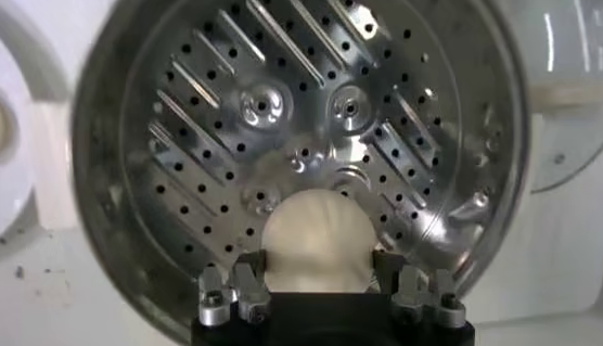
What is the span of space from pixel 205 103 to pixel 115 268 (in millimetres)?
128

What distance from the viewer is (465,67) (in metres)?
0.270

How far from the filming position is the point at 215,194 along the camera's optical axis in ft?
0.936

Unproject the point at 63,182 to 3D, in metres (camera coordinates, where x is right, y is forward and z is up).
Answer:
(-0.142, 0.212, -0.006)

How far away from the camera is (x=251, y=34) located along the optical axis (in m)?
0.260

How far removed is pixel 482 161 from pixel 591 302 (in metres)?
0.521

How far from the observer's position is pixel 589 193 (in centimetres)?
53.6

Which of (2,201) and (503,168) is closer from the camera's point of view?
(503,168)

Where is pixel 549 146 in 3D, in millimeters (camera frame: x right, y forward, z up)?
(348, 492, 36)

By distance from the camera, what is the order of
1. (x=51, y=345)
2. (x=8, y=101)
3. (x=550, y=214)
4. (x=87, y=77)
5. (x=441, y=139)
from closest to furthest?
(x=87, y=77) → (x=441, y=139) → (x=8, y=101) → (x=51, y=345) → (x=550, y=214)

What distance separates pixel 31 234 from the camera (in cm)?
40.6

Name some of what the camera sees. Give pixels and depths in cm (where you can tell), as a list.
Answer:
- steamer [299, 104]: 27.9 cm
- glass lid [575, 78]

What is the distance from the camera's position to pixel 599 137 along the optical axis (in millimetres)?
509

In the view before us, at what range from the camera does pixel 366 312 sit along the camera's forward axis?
6.02 inches

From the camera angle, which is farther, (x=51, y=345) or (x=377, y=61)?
(x=51, y=345)

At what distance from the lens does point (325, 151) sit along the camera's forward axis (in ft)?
0.958

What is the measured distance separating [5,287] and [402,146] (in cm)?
47.6

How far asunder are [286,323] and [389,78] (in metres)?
0.213
